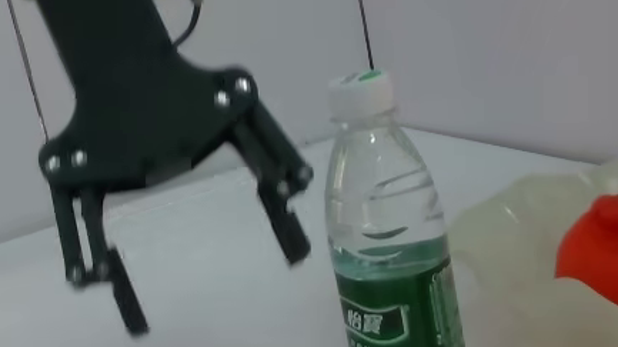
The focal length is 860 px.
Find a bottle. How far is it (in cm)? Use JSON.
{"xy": [383, 212], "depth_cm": 42.3}
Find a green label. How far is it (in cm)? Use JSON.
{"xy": [403, 322], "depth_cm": 42.4}
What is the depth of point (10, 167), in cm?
94.4
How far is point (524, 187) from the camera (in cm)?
58.8
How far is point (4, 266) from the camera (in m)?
0.855
